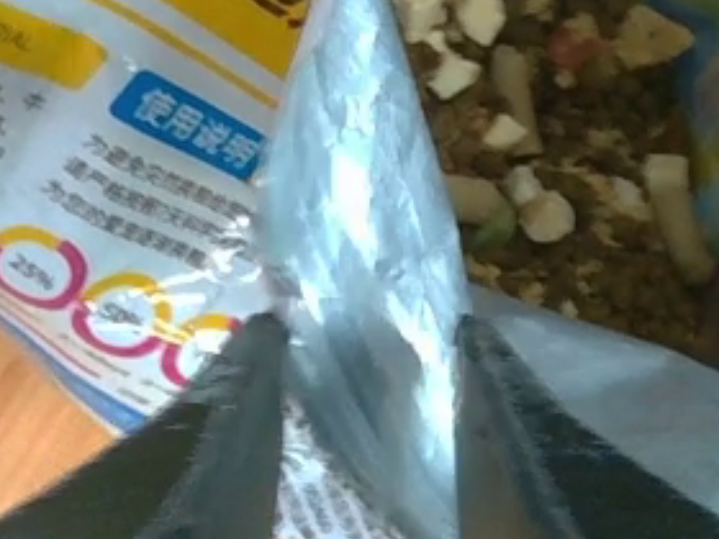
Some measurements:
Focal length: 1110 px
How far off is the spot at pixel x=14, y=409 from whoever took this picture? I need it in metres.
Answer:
0.326
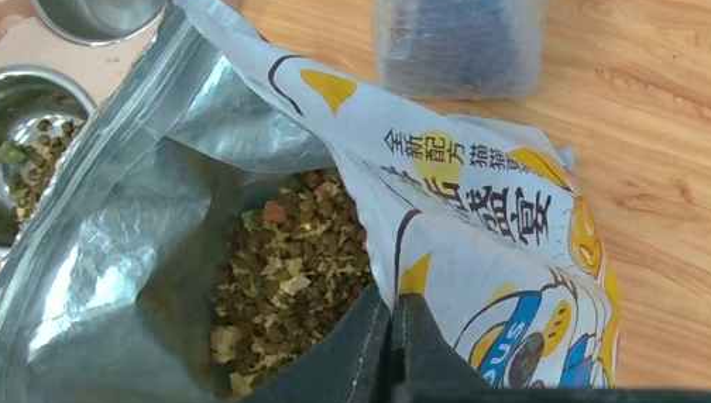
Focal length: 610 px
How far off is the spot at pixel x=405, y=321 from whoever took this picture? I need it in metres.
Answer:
0.116
